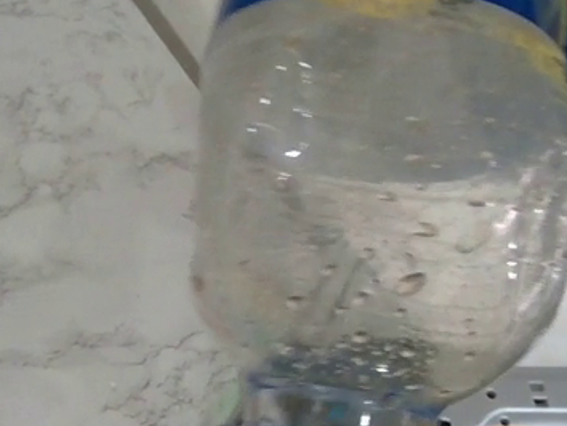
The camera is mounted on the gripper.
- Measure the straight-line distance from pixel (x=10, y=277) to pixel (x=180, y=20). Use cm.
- 40.7 centimetres.
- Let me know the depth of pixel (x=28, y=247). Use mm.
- 403 millimetres.
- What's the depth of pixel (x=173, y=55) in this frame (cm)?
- 64.9 centimetres.
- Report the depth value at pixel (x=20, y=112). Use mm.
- 452 millimetres.
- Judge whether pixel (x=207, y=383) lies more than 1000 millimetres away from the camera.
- No.
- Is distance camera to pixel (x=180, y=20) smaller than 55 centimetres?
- No.
